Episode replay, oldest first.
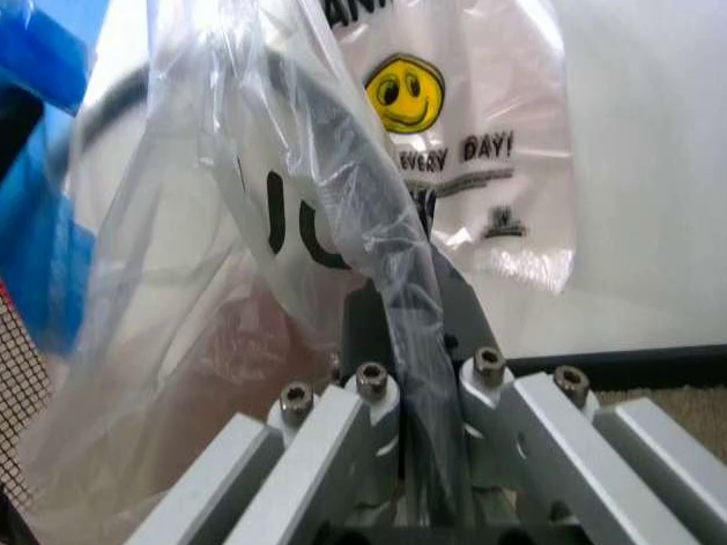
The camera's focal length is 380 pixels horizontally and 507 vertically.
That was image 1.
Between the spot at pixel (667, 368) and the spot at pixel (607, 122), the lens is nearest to the spot at pixel (607, 122).
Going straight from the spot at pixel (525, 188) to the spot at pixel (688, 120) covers 15.1 centimetres.
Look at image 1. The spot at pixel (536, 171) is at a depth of 34.4 centimetres.
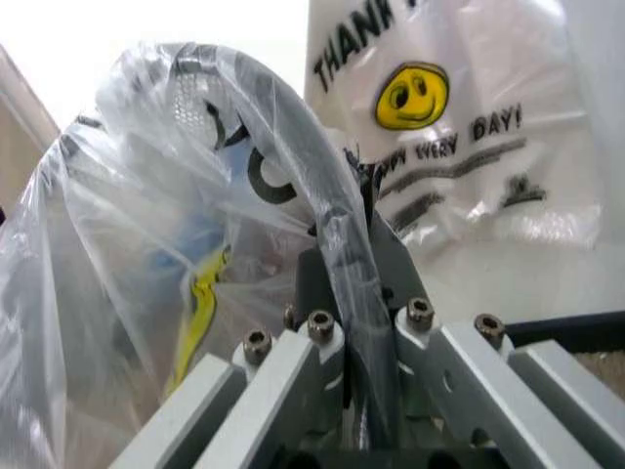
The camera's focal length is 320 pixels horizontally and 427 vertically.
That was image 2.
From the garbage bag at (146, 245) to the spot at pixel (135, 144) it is 4.2 centimetres.
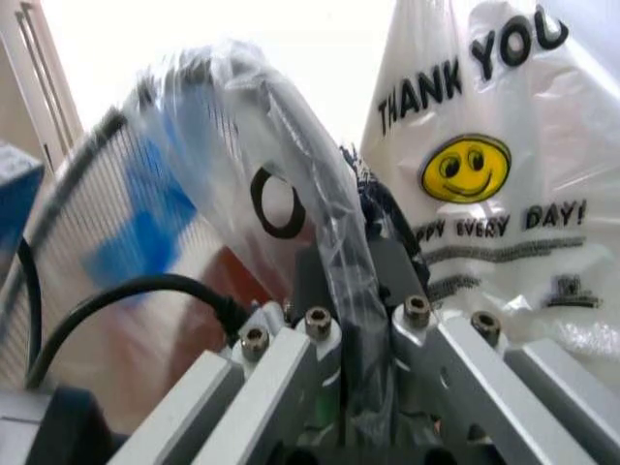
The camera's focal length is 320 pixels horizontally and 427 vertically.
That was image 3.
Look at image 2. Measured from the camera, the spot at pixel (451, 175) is 38.7 centimetres away.
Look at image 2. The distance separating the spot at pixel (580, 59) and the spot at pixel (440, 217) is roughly 19.2 centimetres.
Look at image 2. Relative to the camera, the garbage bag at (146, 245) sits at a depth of 17.0 centimetres.
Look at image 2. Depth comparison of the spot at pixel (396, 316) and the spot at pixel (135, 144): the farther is the spot at pixel (135, 144).
